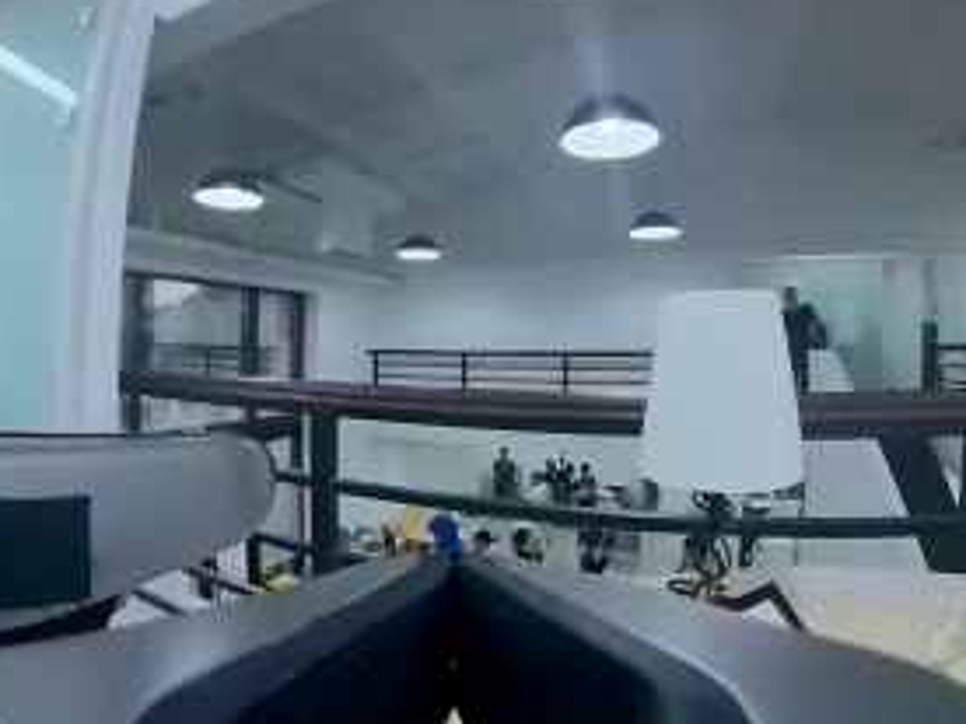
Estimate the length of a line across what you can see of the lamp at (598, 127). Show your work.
Real size ≈ 44.2 cm
Opposite edges: (565, 127), (656, 127)
Apparent size = 656 − 565 = 91 px
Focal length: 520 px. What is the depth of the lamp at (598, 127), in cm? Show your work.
Depth = focal length × real size ÷ apparent size = 520 × 44.2 ÷ 91 = 252.6 cm
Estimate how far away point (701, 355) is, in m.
0.427
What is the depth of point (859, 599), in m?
0.502
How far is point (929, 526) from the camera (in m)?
0.684
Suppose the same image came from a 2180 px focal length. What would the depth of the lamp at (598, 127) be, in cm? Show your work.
Depth = focal length × real size ÷ apparent size = 2180 × 44.2 ÷ 91 = 1058.9 cm
